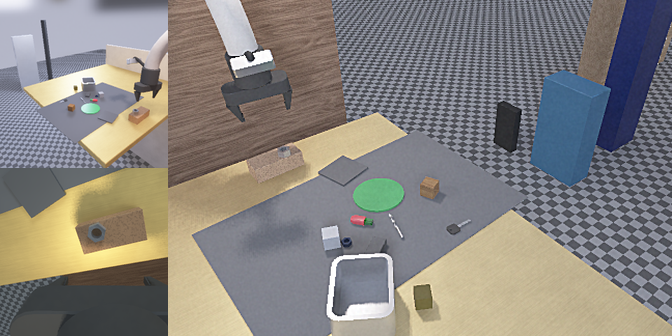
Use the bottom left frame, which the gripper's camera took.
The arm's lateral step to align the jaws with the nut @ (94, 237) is 14 mm left.
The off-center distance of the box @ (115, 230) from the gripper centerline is 20 mm right.
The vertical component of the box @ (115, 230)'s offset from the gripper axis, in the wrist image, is 39 mm up.
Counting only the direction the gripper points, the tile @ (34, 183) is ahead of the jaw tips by 118 mm.
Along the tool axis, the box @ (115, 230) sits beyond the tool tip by 81 mm.
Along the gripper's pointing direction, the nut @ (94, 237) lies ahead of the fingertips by 76 mm.
